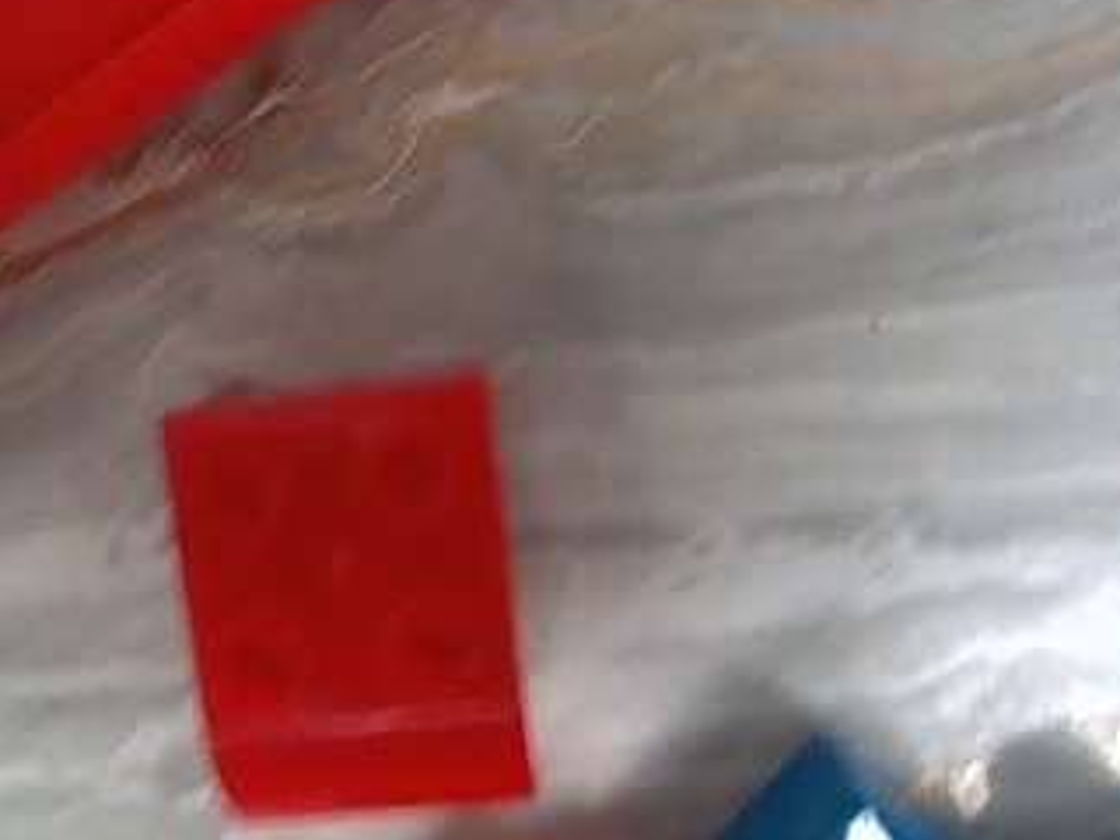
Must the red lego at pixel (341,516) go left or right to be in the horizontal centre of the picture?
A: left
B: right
B: right
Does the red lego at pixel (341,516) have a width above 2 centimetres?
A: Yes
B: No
A: Yes
